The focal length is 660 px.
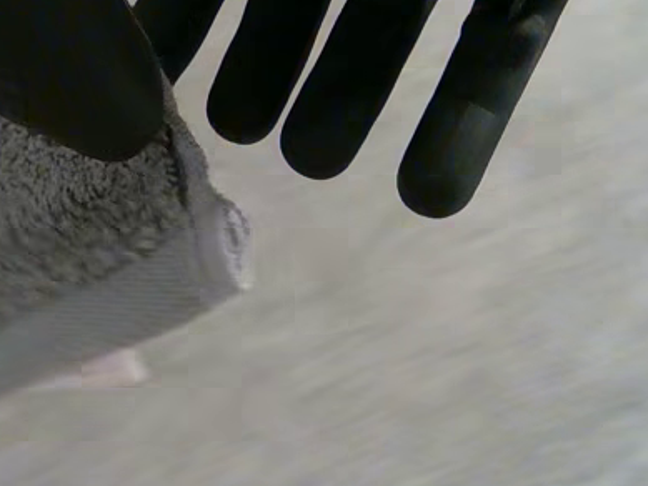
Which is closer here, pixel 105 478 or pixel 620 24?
pixel 105 478

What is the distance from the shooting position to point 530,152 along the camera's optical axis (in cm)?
58.3

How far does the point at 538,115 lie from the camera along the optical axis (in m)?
0.584

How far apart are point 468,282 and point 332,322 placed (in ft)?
0.397

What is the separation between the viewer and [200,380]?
0.517m

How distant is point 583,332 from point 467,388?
0.377 ft

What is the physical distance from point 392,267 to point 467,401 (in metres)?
0.129

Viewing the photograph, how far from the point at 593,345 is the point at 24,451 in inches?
18.72

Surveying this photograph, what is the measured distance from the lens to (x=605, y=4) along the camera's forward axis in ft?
1.963

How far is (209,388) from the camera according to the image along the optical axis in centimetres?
51.9

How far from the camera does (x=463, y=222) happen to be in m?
0.569

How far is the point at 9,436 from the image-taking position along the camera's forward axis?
0.481 metres

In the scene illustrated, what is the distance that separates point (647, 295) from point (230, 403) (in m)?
0.372

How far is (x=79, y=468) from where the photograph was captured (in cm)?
49.5

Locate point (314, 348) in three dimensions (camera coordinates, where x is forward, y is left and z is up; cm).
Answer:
(53.9, 0.9, -8.4)

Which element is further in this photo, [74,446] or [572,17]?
[572,17]

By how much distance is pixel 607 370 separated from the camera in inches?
23.78

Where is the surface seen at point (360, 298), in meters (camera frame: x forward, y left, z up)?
(0.548, -0.028, -0.045)

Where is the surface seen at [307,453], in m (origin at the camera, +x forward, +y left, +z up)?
(0.539, 0.015, -0.168)

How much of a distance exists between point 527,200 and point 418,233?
0.331 ft
